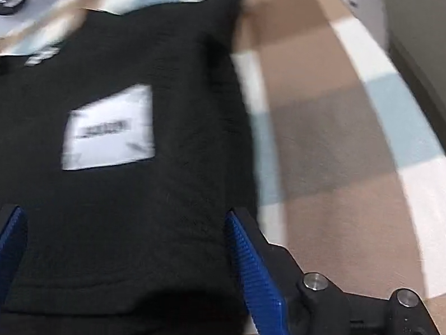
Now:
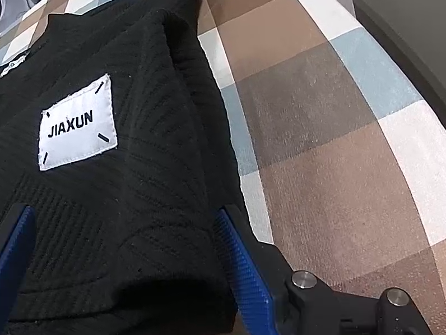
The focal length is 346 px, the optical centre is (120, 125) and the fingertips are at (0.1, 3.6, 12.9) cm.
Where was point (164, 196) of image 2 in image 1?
[189, 212]
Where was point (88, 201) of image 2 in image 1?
[113, 206]
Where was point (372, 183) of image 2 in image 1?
[384, 231]
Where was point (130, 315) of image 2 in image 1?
[141, 323]
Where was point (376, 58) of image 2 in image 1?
[405, 107]
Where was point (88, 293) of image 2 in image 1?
[102, 297]
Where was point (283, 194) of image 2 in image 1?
[300, 231]
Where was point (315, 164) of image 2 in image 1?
[334, 206]
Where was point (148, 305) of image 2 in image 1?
[160, 317]
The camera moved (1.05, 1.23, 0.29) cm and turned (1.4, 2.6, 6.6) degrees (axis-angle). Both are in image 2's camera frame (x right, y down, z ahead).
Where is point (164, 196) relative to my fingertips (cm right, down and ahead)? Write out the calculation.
Match in image 1: (189, 212)
Lens distortion: too large to triangulate
Depth by eye: about 13.5 cm
Right of the camera = (x - centre x) * depth / focal length = (164 - 120) * 13.5 / 346 = 1.7 cm
Down from the camera = (y - centre y) * depth / focal length = (196 - 125) * 13.5 / 346 = 2.8 cm
Offset = (right, down, depth) - fingertips = (1.7, 2.8, 13.5) - (0.1, 3.6, 12.9) = (1.6, -0.8, 0.6) cm
Between the fingers? maybe
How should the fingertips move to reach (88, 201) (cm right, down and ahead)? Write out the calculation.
Match in image 1: (113, 206)
Lens distortion: small
With the camera's turn undone = (113, 206) rotated by (-1.4, -2.6, -6.6) degrees = (107, 216)
Parallax in x = 107 - 88 = 19 px
Pixels from centre = 107 - 120 = -13 px
Depth = (focal length * move right - pixels from centre * move ahead) / parallax = (346 * 1.05 - (-13) * 0.29) / 19 = (363.3 - (-3.77)) / 19 = 367.07 / 19 = 19.3 cm
Right of the camera = (x - centre x) * depth / focal length = (88 - 120) * 19.3 / 346 = -1.8 cm
Down from the camera = (y - centre y) * depth / focal length = (201 - 125) * 19.3 / 346 = 4.2 cm
Offset = (right, down, depth) - fingertips = (-1.8, 4.2, 19.3) - (0.1, 3.6, 12.9) = (-1.9, 0.6, 6.4) cm
Between the fingers? no
